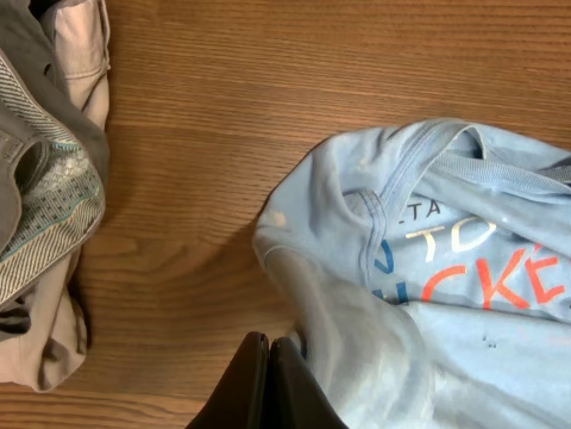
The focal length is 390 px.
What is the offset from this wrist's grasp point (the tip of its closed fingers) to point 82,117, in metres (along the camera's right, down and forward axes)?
(-0.115, -0.091, 0.127)

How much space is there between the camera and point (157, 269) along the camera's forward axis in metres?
0.30

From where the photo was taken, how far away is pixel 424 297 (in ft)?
1.06

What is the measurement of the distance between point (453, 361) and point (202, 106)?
293 mm

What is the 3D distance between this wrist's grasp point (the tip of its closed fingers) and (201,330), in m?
0.23

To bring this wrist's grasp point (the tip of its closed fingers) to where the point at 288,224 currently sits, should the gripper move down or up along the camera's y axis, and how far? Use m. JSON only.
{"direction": "up", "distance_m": 0.026}

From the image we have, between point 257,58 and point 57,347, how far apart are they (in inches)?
10.26

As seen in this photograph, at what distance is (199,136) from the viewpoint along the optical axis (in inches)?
11.92

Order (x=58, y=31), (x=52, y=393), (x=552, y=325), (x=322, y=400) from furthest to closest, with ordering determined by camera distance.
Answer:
(x=552, y=325), (x=52, y=393), (x=58, y=31), (x=322, y=400)

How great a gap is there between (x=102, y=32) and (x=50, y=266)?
0.507 ft

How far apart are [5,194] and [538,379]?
41.3 cm

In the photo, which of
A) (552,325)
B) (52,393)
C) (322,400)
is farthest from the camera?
(552,325)

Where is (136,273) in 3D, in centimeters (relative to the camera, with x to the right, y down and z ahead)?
(-11.7, 4.6, 29.9)

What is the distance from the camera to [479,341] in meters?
0.33

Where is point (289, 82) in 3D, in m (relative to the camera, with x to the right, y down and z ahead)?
(0.003, -0.105, 0.309)

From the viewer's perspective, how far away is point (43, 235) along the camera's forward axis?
0.21 metres

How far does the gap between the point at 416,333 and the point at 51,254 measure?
0.26 meters

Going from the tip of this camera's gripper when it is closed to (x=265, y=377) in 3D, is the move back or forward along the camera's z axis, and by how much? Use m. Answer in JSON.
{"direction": "back", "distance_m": 0.020}

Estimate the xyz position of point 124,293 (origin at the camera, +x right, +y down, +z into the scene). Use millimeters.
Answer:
(-127, 62, 298)

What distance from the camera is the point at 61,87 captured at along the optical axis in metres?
0.23

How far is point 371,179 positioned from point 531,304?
17.6 centimetres

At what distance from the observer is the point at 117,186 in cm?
29.6

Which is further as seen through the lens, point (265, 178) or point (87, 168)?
point (265, 178)

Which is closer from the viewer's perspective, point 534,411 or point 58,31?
point 58,31

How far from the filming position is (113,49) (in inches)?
11.60

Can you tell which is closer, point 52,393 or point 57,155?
point 57,155

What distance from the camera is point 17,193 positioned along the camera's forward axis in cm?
18.0
